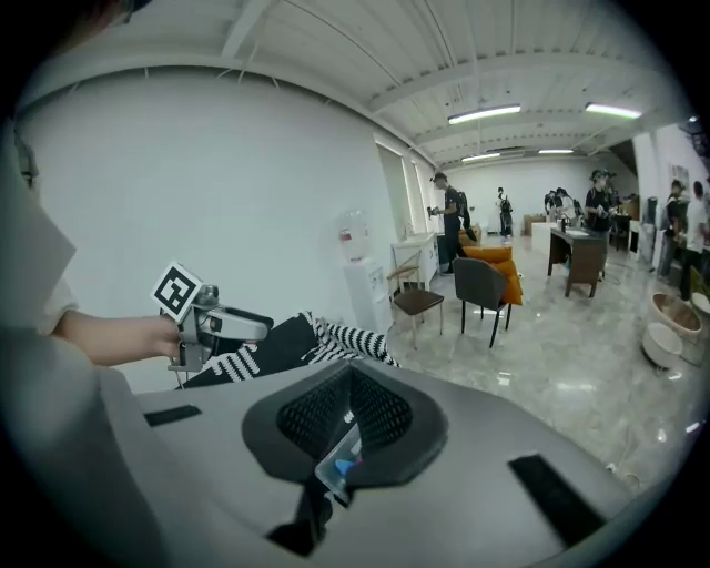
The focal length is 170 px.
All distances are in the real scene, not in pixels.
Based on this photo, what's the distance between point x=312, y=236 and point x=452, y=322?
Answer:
approx 175.8 centimeters
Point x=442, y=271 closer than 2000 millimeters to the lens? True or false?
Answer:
False
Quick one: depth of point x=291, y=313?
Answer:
Close to 145.5 centimeters.
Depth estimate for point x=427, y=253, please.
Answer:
It's 254.8 centimeters away.
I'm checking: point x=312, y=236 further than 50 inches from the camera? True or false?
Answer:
True
